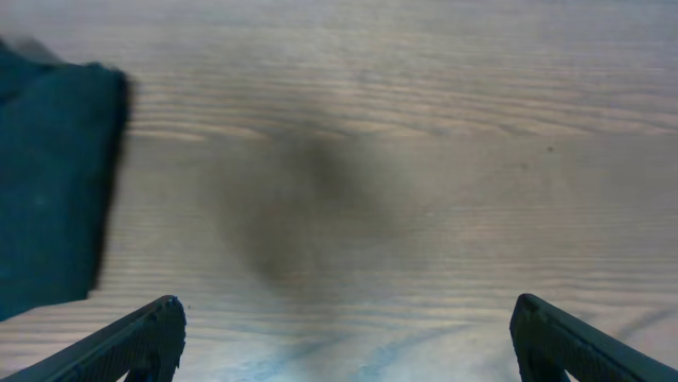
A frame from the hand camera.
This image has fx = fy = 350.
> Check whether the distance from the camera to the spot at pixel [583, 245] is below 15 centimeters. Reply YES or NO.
NO.
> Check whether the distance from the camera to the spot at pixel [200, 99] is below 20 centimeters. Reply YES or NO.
NO.
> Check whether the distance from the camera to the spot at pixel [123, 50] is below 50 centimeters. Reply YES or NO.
YES.
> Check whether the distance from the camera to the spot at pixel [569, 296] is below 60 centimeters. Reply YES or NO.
YES.
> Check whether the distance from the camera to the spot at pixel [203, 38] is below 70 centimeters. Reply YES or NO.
YES.
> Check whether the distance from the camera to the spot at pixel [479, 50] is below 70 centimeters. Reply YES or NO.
YES.
